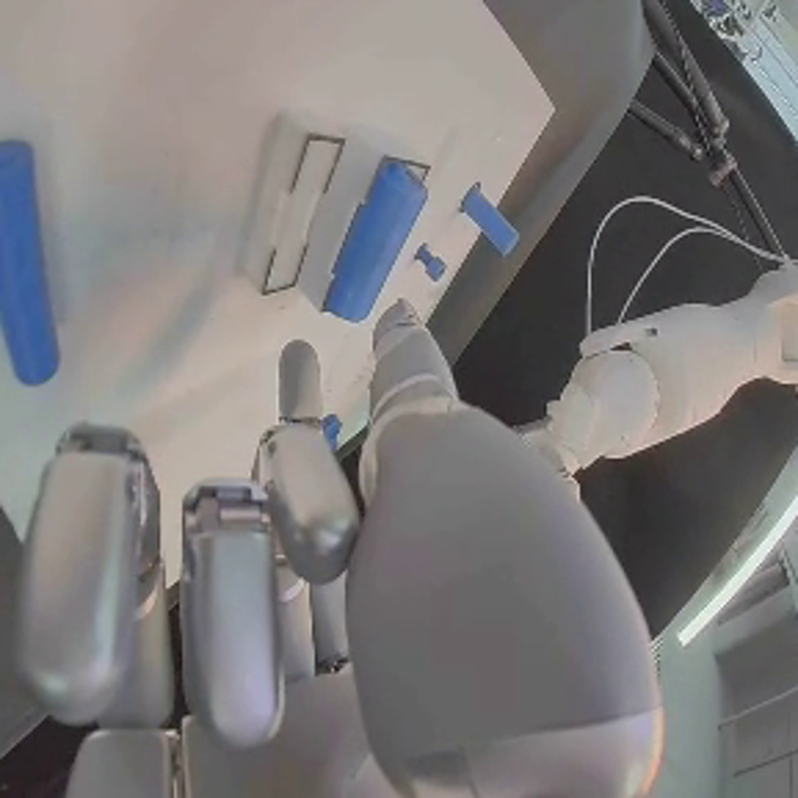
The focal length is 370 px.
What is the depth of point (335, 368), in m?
0.29
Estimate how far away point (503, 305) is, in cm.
76.8
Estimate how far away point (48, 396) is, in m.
0.10
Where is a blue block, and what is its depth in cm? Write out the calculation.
Location: (376, 238)
Opposite edges: (347, 227), (399, 253)
Span in pixels = sqrt((399 - 347)^2 + (253 - 227)^2) = 58 px
Physical span ≈ 2.5 cm
Distance from the camera = focal length * physical span / span in pixels = 370 * 2.5 / 58 = 15.9 cm
